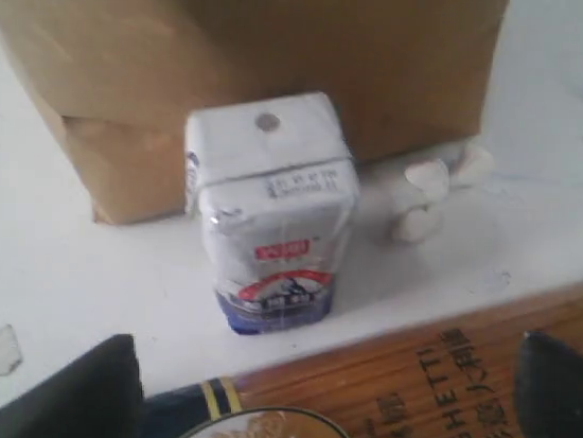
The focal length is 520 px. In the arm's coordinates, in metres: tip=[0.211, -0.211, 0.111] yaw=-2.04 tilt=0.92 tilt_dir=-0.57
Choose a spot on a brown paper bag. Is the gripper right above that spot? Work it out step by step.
Brown paper bag: pixel (117, 69)
Where the gripper would land: (298, 436)
Error right in the picture ≈ -0.064 m
Error up in the picture ≈ 0.090 m
Picture right, in the arm's axes = (cos(yaw), sin(yaw)) = (cos(-2.04), sin(-2.04)) = (-0.452, -0.892)
Picture up, in the arm's axes = (-sin(yaw), cos(yaw)) = (0.892, -0.452)
Move = error right · picture right + error up · picture up = -0.064 · (-0.452, -0.892) + 0.090 · (0.892, -0.452) = (0.109, 0.016) m
Target = tip + move = (0.211, -0.211) + (0.109, 0.016) = (0.320, -0.195) m
Distance to move = √(0.109² + 0.016²) = 0.110 m
Lined up (within 0.02 m)? 0.110 ≥ 0.02, so no
